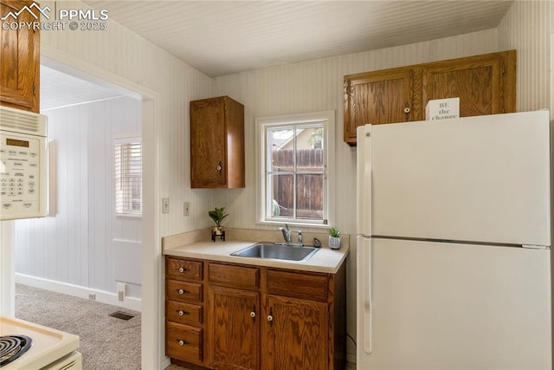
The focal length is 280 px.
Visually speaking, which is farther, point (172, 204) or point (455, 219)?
point (172, 204)

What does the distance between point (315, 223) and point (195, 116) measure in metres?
1.46

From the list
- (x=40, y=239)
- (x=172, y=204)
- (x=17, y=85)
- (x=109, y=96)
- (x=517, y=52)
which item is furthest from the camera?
(x=40, y=239)

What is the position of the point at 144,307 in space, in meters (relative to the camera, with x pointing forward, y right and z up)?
(2.25, -1.05, -0.97)

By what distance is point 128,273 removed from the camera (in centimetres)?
326

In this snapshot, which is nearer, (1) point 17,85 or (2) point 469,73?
(1) point 17,85

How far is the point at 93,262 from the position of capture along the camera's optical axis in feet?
11.6

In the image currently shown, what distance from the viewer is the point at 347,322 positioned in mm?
2332

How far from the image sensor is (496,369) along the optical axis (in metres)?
1.21

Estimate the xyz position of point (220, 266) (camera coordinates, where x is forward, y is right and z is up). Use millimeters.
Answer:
(2082, -417, -599)

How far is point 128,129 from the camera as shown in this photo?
10.8ft

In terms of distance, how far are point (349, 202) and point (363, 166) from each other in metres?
1.01

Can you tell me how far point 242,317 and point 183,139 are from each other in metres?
1.57

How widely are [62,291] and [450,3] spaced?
16.7ft

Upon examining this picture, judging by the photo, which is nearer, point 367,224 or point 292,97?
point 367,224

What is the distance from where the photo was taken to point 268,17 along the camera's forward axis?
6.13 ft

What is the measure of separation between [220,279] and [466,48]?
2.49m

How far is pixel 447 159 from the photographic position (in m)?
1.28

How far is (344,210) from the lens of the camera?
7.91 ft

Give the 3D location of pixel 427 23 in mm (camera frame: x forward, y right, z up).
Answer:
(1950, 1036, 1110)

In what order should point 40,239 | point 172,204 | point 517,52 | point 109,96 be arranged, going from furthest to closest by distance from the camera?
point 40,239, point 109,96, point 172,204, point 517,52

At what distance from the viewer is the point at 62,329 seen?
2797 mm

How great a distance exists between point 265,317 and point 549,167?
1735 millimetres
